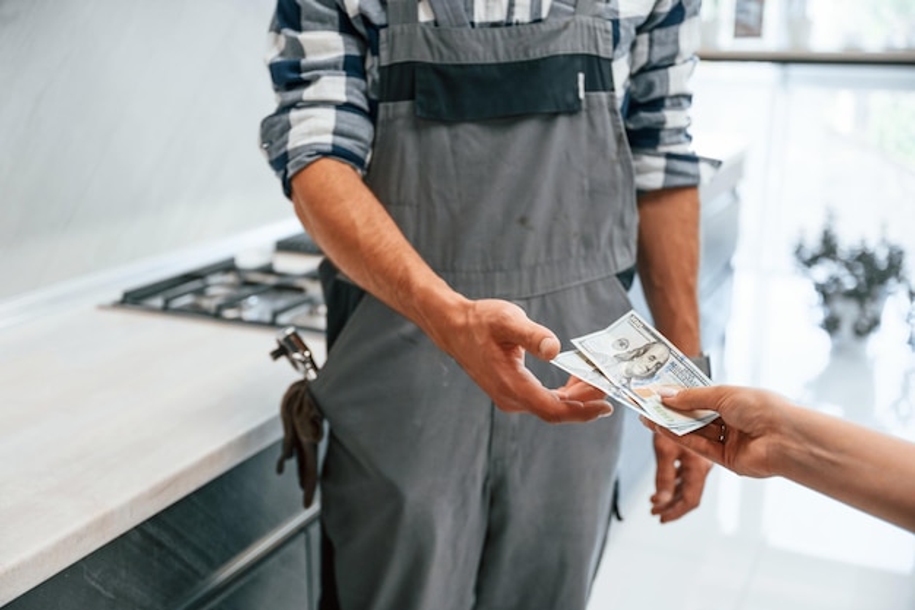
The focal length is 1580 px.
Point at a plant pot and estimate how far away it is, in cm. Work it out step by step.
Position in the image: (852, 319)
Opposite edges: (828, 331), (885, 303)
Size in pixels = sqrt((885 - 828)**2 + (331 - 303)**2) = 64 px
Actual size ~ 16.6 cm
Distance from the camera = focal length * actual size / size in pixels = 1580 * 16.6 / 64 = 409.8 cm
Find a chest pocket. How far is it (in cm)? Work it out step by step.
Position in the image: (500, 88)
Opposite edges: (415, 94), (583, 82)
Size in pixels = sqrt((583 - 415)**2 + (94 - 82)**2) = 168 px
Actual size ~ 19.1 cm
Distance from the camera = focal length * actual size / size in pixels = 1580 * 19.1 / 168 = 179.6 cm
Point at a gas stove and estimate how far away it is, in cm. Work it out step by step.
Position in the image: (244, 290)
Opposite edges: (114, 303), (319, 283)
Size in pixels = sqrt((319 - 114)**2 + (303 - 283)**2) = 206 px
Actual size ~ 30.9 cm
Distance from the camera = focal length * actual size / size in pixels = 1580 * 30.9 / 206 = 237.0 cm
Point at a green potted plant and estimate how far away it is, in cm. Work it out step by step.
Position in the image: (852, 280)
Opposite edges: (801, 240), (882, 306)
Size in pixels = sqrt((882 - 801)**2 + (306 - 240)**2) = 104 px
Actual size ~ 26.6 cm
Distance from the camera = focal length * actual size / size in pixels = 1580 * 26.6 / 104 = 404.1 cm
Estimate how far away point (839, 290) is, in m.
4.05
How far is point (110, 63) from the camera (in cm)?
236.8
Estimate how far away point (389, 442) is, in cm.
181.6
